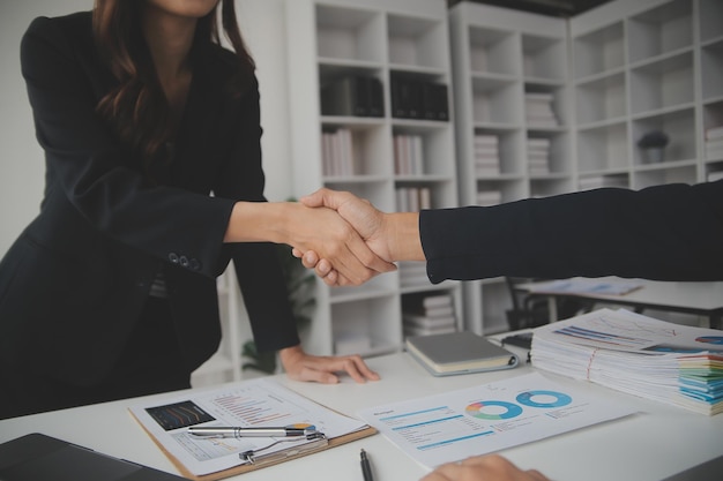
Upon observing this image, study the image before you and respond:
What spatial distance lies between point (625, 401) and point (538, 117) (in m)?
4.02

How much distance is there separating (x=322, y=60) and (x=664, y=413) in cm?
299

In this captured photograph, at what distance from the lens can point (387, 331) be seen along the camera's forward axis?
370 centimetres

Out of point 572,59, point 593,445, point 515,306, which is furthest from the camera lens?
point 572,59

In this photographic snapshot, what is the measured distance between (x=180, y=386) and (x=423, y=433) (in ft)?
2.43

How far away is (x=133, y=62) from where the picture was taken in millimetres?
1106

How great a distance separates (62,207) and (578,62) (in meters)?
4.59

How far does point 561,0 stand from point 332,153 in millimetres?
2734

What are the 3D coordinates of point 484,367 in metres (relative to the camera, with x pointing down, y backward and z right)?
(0.26, -1.08, 0.26)

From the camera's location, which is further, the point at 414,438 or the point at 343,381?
the point at 343,381

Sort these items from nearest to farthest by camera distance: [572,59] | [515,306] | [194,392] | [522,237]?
[522,237] < [194,392] < [515,306] < [572,59]

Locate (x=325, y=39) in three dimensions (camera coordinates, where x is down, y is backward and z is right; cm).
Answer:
(-147, -382, -27)

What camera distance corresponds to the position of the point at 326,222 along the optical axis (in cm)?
117

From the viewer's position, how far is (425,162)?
4.10 metres

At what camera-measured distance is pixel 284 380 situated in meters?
1.11

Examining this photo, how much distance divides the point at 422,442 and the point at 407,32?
390 cm

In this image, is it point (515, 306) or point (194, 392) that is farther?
point (515, 306)

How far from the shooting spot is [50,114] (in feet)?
3.32

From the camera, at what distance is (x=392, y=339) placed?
3.64m

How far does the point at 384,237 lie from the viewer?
113 centimetres

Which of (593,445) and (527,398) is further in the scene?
(527,398)

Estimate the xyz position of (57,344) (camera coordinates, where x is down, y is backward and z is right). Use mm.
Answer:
(211, -1062, -619)

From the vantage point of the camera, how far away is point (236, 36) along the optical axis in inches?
52.7
